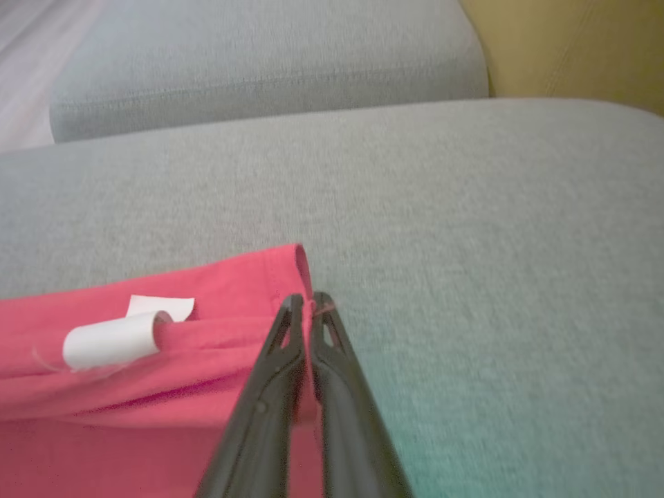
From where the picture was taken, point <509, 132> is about 256 millimetres away.
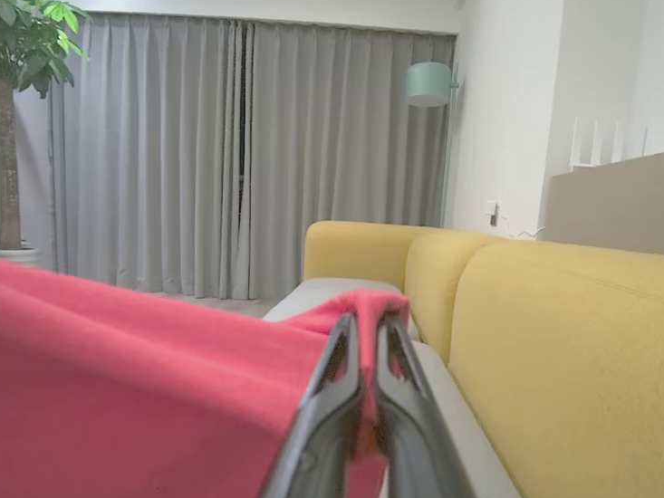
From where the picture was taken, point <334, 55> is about 3371 millimetres away.
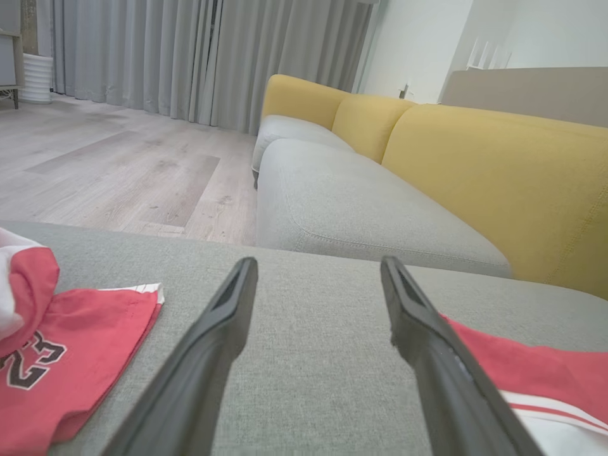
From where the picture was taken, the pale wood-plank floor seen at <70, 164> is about 1488 millimetres away.
